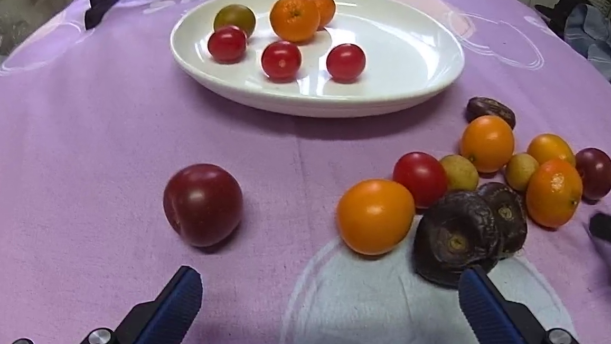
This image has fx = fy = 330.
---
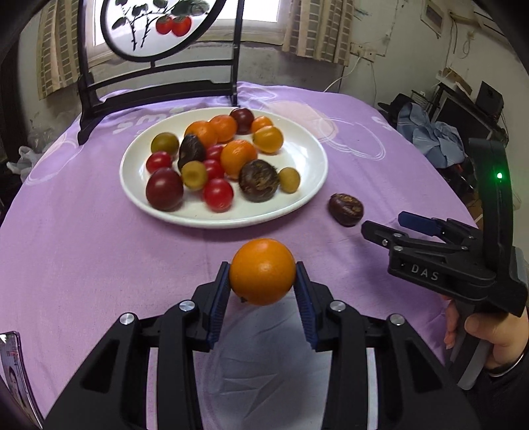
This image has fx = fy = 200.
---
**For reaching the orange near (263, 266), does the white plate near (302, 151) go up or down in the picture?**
Down.

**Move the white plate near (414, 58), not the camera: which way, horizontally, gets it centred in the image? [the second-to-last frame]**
Left.

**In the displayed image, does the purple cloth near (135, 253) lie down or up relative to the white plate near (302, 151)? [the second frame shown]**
Down.

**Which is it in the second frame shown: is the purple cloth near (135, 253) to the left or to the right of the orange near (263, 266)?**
Left.

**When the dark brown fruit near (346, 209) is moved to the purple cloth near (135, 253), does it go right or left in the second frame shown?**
Left.

